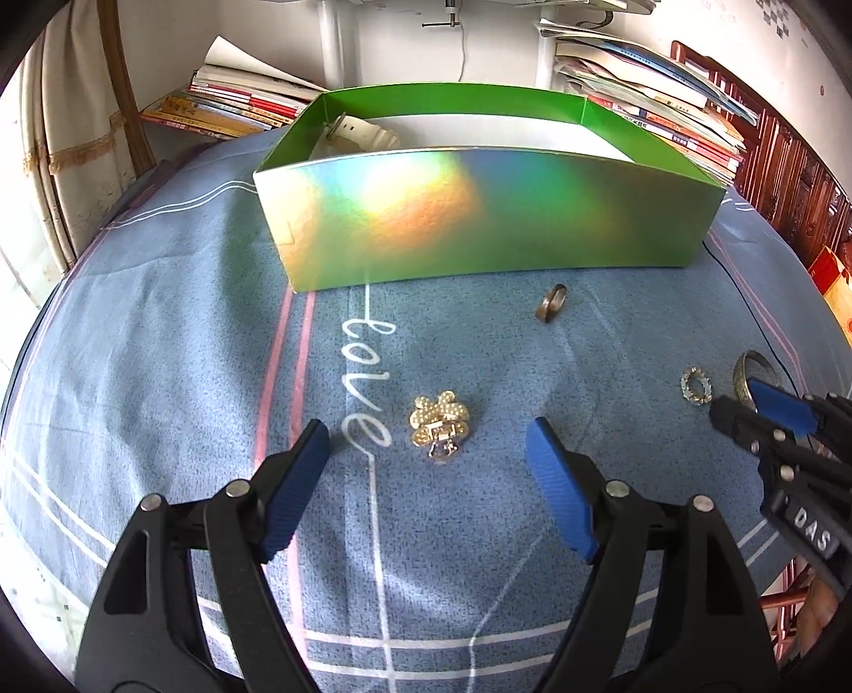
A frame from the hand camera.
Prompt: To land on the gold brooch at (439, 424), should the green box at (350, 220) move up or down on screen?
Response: down

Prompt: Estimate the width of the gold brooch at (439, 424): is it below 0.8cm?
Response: No.

